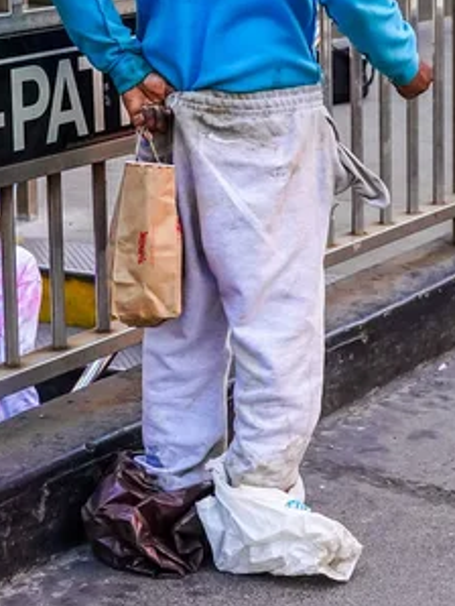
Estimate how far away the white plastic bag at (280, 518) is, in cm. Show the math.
Endpoints: (198, 504), (357, 566)
Physical size ≈ 33.2 cm
Size in pixels = sqrt((357 - 198)^2 + (566 - 504)^2) = 171 px
Focal length ≈ 1780 px
Distance = focal length * physical size / size in pixels = 1780 * 33.2 / 171 = 345.6 cm
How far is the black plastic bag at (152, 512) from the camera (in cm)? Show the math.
Endpoints: (81, 516), (199, 516)
Physical size ≈ 23.5 cm
Size in pixels = 199 - 81 = 118 px
Distance = focal length * physical size / size in pixels = 1780 * 23.5 / 118 = 354.5 cm
